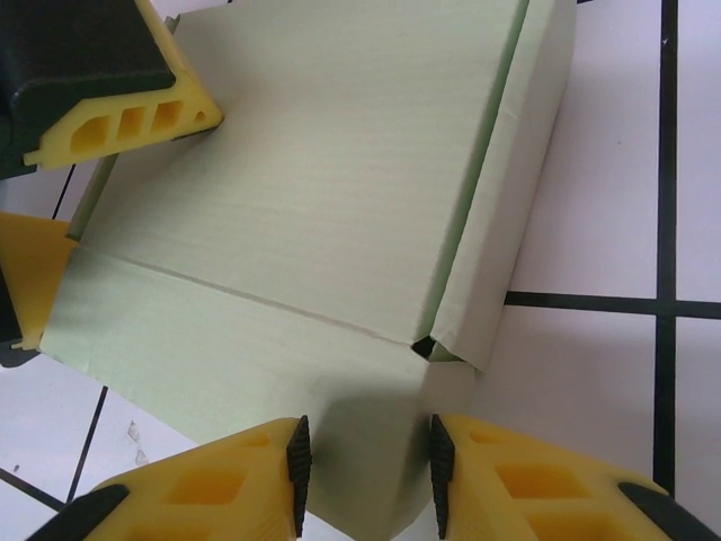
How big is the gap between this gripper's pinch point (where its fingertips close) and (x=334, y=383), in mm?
14

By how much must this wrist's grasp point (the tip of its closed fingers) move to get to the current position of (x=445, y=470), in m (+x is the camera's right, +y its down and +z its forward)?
(0.013, 0.001, -0.013)

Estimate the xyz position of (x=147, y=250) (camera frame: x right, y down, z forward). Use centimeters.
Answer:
(-6.9, -0.8, 14.4)

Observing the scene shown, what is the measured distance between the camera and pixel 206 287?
0.126m

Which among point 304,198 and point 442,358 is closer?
point 442,358

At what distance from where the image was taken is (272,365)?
10.8 centimetres

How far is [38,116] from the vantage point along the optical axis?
0.296ft

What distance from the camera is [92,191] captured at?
170mm

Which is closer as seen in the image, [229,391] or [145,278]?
[229,391]

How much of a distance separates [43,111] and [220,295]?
5.7cm

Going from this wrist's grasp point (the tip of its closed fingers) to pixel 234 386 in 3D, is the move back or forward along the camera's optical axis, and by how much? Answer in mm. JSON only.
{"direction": "forward", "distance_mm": 19}

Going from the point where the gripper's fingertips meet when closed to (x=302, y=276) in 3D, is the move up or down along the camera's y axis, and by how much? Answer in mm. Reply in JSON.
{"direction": "up", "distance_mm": 34}

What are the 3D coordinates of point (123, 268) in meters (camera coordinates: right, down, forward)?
(-0.079, -0.002, 0.148)

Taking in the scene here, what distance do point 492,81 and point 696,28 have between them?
2.76 inches

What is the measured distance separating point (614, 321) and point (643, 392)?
0.057ft

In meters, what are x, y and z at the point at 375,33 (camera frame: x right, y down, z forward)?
(0.004, -0.068, 0.124)

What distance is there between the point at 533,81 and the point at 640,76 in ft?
0.153

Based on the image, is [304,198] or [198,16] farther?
[198,16]

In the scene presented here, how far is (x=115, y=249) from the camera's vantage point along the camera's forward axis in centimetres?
15.3

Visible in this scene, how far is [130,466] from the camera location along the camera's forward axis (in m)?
0.169

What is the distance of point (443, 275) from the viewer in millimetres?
94

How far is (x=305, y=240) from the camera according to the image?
11.3 centimetres

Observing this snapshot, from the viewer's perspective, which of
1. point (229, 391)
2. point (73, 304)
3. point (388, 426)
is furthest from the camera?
point (73, 304)

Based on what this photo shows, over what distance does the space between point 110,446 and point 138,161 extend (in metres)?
0.113

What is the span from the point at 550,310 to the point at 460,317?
0.128 ft

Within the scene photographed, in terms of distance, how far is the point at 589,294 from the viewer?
11.4cm

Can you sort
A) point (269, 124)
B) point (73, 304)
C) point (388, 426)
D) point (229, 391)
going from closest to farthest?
point (388, 426) < point (229, 391) < point (269, 124) < point (73, 304)
